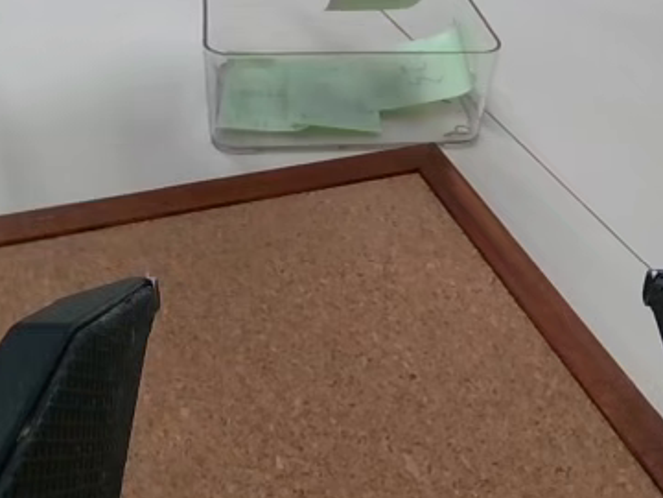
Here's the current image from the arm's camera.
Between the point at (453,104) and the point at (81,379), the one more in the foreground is the point at (81,379).
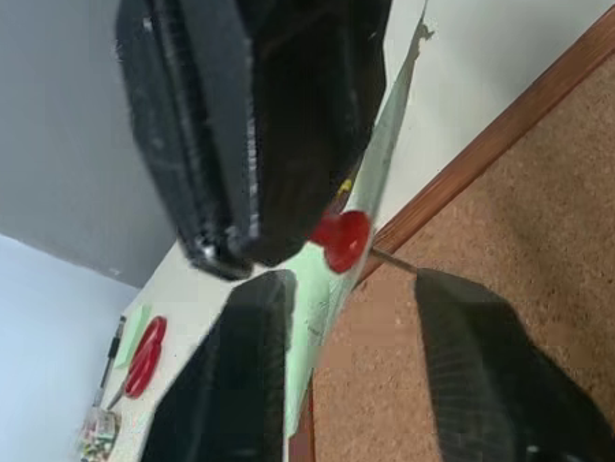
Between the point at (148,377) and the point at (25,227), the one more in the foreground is the point at (148,377).
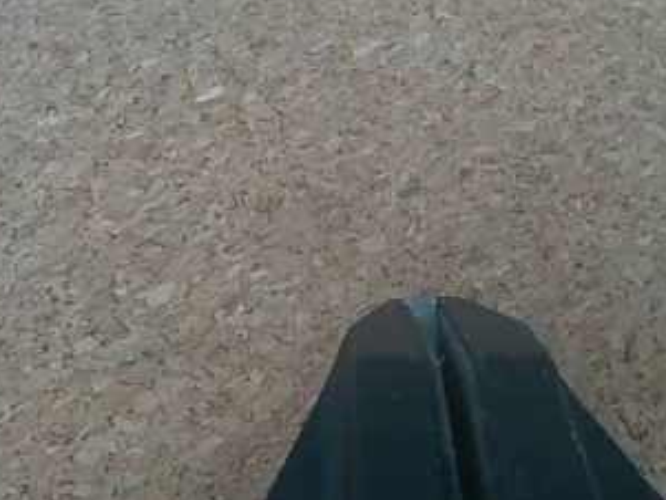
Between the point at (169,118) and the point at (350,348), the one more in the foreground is the point at (350,348).
